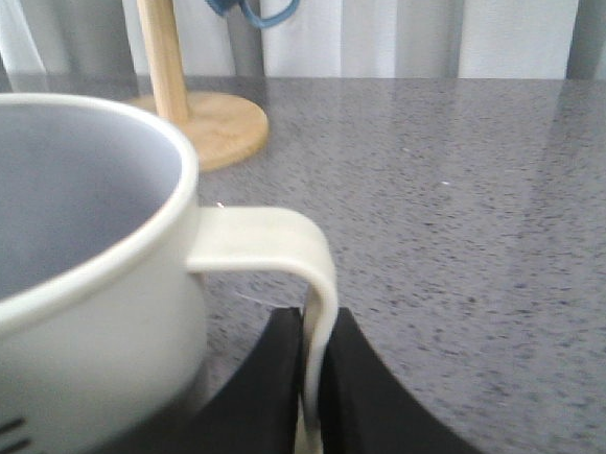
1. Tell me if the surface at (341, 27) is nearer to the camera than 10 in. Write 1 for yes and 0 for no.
0
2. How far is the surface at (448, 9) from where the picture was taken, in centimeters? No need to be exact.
Roughly 46 cm.
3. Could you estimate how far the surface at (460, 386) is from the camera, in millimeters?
180 mm from the camera.
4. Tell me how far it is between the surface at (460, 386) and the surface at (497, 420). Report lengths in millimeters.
Approximately 16 mm.
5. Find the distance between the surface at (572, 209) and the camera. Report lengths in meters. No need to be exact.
The surface at (572, 209) sits about 0.27 m away.
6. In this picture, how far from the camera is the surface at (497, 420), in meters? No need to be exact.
Approximately 0.17 m.
